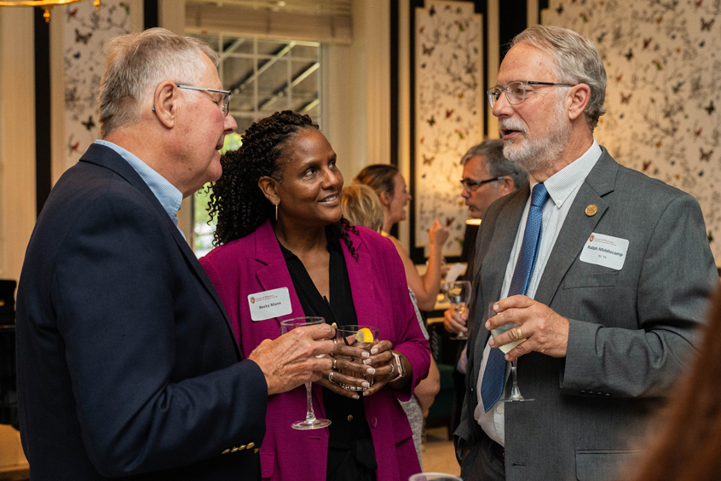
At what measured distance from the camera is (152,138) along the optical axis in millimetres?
1388

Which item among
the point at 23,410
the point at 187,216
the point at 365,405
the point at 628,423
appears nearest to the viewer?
the point at 23,410

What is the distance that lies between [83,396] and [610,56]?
5.52 meters

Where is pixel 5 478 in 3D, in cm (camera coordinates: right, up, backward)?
(-203, -137, -439)

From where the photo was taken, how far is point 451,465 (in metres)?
4.81

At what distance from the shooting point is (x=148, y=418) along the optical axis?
3.80 ft

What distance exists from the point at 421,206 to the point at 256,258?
4.31m

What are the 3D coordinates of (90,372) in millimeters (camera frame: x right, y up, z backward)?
(-406, -198, -1154)

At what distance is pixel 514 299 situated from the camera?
59.9 inches

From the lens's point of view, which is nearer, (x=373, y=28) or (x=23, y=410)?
(x=23, y=410)

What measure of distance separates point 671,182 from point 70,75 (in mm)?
4243

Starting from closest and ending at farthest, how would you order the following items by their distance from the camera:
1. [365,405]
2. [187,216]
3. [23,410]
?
[23,410] < [365,405] < [187,216]

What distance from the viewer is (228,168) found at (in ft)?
7.25

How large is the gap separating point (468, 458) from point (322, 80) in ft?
15.6

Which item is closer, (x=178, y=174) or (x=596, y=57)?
(x=178, y=174)

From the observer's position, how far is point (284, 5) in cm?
588

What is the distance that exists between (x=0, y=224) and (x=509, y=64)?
4.13 metres

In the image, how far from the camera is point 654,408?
1702 mm

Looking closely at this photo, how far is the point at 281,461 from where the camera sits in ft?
6.00

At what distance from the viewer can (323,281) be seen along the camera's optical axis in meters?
2.06

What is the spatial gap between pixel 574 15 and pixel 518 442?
517 cm

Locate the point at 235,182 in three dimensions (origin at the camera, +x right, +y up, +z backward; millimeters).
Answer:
(-354, 166, -2170)

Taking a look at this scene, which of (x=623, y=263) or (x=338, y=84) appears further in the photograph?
(x=338, y=84)
